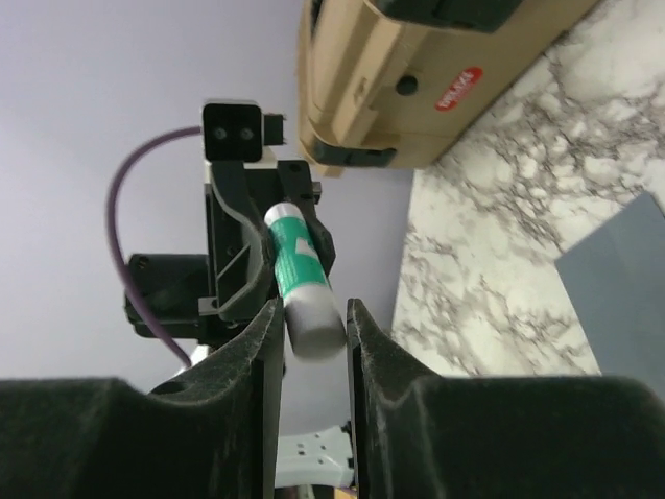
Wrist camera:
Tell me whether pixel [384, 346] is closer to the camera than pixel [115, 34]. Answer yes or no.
Yes.
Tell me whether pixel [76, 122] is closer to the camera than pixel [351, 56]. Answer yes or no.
No.
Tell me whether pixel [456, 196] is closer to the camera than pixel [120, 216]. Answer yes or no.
Yes.
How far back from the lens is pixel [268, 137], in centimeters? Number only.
30.4
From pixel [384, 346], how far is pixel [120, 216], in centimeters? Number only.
70.5
